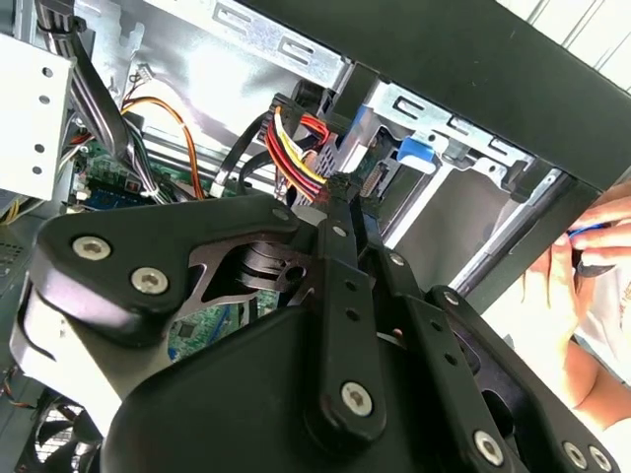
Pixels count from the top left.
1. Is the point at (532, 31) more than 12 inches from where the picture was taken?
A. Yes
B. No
B
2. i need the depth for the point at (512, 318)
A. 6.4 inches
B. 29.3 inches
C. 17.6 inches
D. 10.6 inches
C
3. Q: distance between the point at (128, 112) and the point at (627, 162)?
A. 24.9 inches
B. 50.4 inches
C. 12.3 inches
C
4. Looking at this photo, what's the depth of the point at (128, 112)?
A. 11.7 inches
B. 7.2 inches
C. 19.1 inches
A
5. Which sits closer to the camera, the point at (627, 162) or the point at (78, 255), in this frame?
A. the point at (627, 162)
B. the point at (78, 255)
B
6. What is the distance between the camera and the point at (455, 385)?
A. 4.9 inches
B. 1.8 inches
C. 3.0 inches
C
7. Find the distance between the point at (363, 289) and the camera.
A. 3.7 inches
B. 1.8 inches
A
